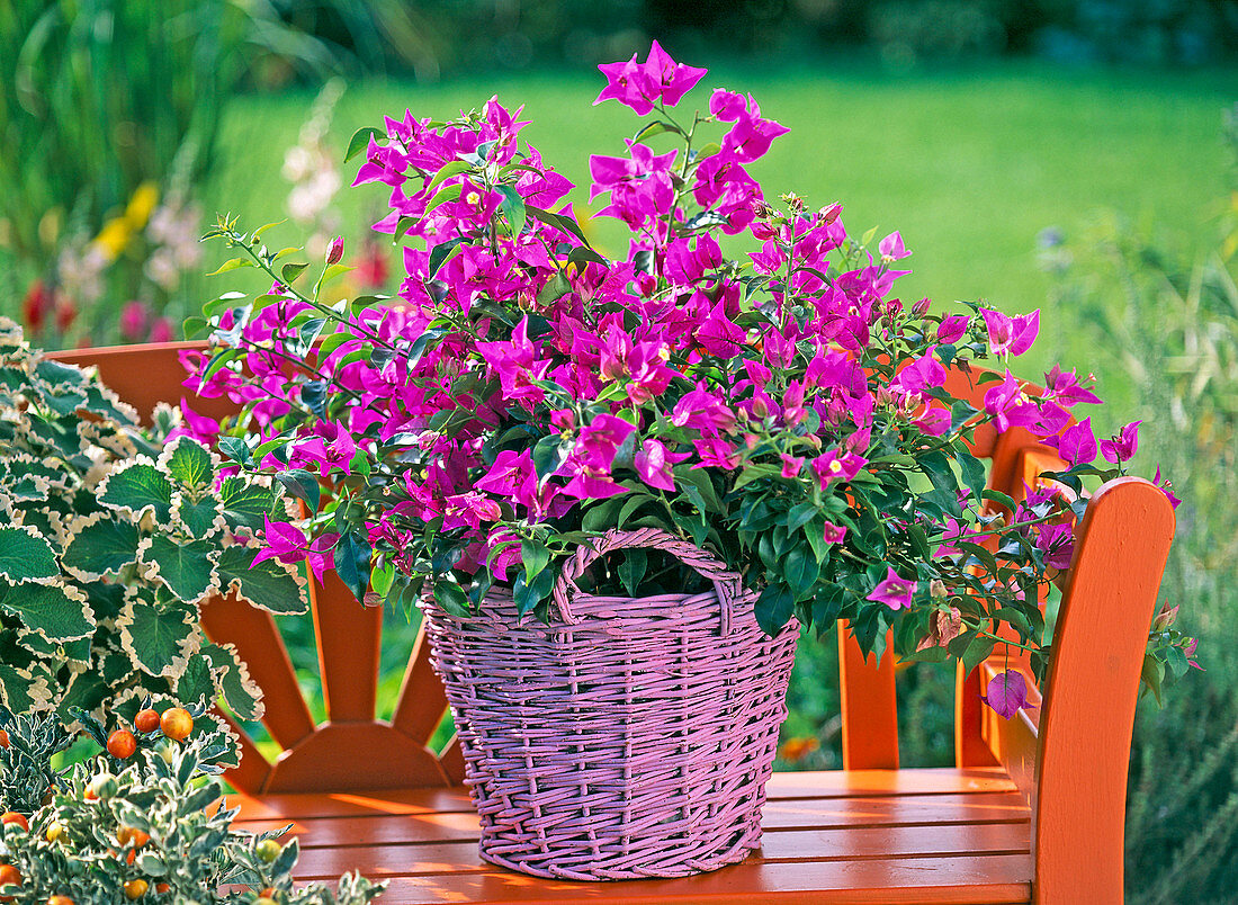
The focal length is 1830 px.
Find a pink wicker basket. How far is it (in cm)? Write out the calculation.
Location: (616, 723)
Edges: (459, 734), (782, 711)
Size in the image = sqrt((782 - 459)**2 + (734 - 711)**2) = 324 px
Physical size ~ 28.0 cm
Distance from the camera = focal length * physical size / size in the image = 1830 * 28.0 / 324 = 158.1 cm
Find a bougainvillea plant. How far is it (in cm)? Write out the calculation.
Location: (652, 393)
Edges: (213, 304), (1112, 474)
Size in the image = sqrt((1112 - 213)**2 + (474 - 304)**2) = 915 px
Physical size ~ 76.3 cm
Distance from the camera = focal length * physical size / size in the image = 1830 * 76.3 / 915 = 152.6 cm
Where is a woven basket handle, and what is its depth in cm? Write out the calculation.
Location: (652, 543)
Edges: (565, 565), (738, 578)
Size in the image = sqrt((738 - 565)**2 + (578 - 565)**2) = 173 px
Physical size ~ 14.4 cm
Distance from the camera = focal length * physical size / size in the image = 1830 * 14.4 / 173 = 152.3 cm
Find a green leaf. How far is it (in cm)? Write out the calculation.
Location: (261, 581)
Edges: (220, 558), (307, 606)
Size in the image = sqrt((307 - 220)**2 + (606 - 558)**2) = 99 px
Physical size ~ 9.5 cm
Distance from the camera = focal length * physical size / size in the image = 1830 * 9.5 / 99 = 175.6 cm
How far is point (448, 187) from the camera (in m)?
1.532
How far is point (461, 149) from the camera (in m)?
1.503
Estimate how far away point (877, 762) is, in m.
1.968
